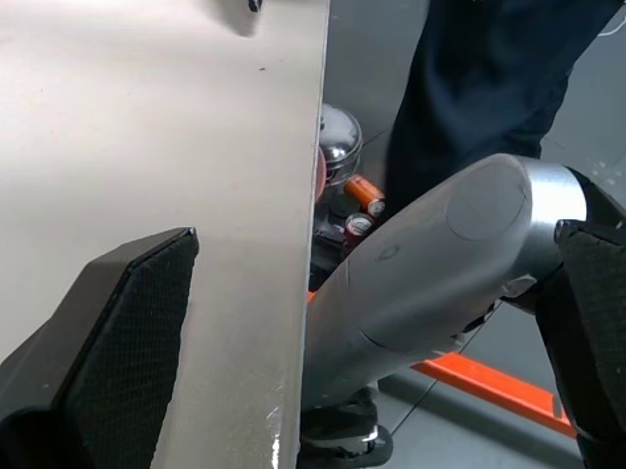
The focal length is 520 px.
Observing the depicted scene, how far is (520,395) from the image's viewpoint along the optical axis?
798 millimetres

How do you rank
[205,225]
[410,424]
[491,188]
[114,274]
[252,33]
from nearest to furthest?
[114,274] < [205,225] < [252,33] < [491,188] < [410,424]

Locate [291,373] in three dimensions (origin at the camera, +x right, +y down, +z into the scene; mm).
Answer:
(-4, 28, 105)

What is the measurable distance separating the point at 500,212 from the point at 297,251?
0.689ft

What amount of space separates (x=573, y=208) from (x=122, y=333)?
0.277 metres

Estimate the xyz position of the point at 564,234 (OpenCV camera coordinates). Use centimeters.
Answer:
(5.0, 0.0, 10.1)

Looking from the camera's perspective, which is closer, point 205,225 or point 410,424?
point 205,225

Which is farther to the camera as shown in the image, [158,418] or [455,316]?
[455,316]

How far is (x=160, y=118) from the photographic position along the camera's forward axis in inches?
6.04

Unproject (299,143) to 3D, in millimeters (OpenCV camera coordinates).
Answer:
(-4, -27, 151)

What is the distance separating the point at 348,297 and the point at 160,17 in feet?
0.883

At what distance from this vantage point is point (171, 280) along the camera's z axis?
0.294ft

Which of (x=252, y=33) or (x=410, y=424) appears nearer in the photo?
(x=252, y=33)

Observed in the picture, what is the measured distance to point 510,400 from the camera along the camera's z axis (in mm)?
796

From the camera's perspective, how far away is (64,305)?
0.234 ft

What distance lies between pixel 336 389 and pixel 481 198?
0.234 metres

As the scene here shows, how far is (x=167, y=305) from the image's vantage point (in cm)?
8.8

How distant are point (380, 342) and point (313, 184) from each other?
272 millimetres

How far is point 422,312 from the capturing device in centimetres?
35.5

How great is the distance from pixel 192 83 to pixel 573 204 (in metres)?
0.224

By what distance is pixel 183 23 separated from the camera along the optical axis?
18.6 centimetres

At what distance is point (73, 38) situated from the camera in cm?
17.7

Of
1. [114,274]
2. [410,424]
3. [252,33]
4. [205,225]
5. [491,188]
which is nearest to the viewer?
[114,274]
